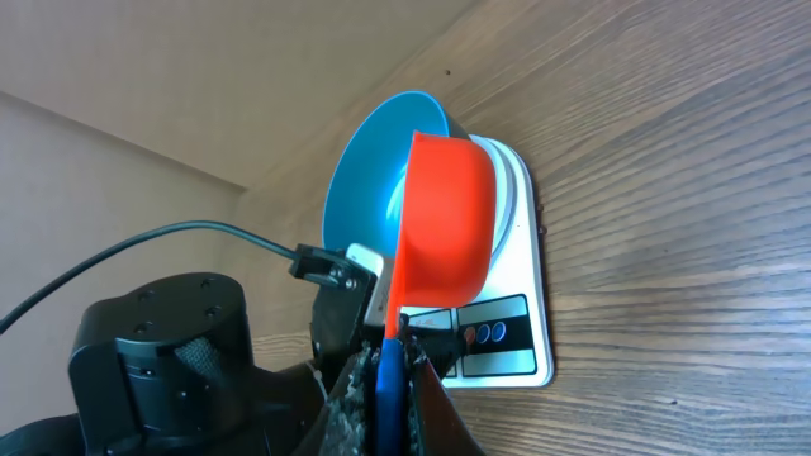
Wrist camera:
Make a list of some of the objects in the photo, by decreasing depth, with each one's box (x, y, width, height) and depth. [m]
- blue bowl: [322, 91, 147, 166], 0.412 m
- white kitchen scale: [347, 136, 207, 252], 0.302 m

